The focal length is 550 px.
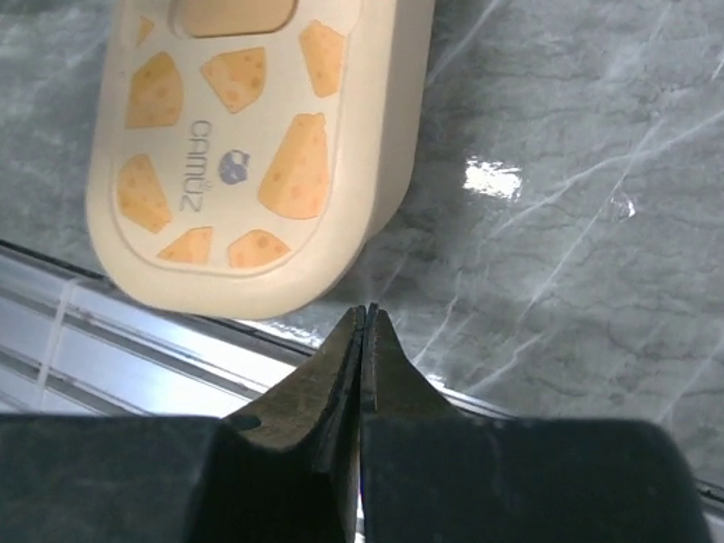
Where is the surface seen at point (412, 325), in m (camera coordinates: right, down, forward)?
(0.018, 0.019, 0.195)

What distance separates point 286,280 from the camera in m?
0.15

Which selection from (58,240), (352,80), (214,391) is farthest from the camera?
(58,240)

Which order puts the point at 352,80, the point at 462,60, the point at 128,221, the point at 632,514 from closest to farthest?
the point at 632,514
the point at 352,80
the point at 128,221
the point at 462,60

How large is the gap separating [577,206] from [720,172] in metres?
0.04

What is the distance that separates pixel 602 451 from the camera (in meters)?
0.03

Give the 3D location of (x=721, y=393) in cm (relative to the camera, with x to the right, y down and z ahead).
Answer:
(10.6, 3.6, 15.8)

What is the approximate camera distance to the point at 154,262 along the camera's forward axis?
0.558 feet

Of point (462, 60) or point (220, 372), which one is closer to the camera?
point (462, 60)

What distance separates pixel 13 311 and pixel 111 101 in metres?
0.14

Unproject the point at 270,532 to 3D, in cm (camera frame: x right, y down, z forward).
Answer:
(-0.8, 2.3, 5.0)

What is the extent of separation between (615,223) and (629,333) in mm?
35

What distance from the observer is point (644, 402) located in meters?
0.17

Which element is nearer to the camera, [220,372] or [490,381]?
[490,381]

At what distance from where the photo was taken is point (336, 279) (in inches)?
6.00

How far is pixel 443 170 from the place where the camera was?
0.20 m

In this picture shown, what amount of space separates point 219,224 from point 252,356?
0.07 meters

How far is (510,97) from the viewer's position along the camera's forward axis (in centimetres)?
18.9

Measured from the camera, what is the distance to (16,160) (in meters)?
0.28

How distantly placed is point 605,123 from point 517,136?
2.9cm

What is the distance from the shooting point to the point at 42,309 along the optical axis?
260 millimetres

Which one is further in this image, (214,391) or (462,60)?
(214,391)
